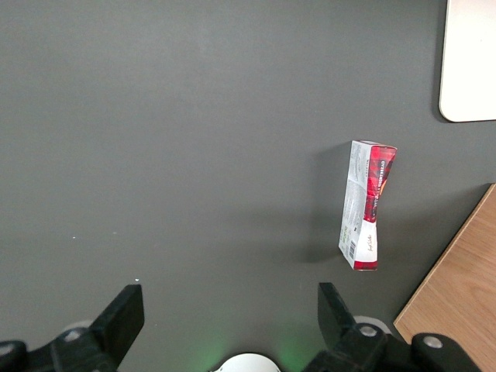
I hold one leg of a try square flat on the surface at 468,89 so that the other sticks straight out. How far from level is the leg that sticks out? Roughly 90°
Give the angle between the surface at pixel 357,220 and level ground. Roughly 90°
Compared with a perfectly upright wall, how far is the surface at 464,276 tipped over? Roughly 1°
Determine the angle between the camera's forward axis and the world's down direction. Roughly 12°
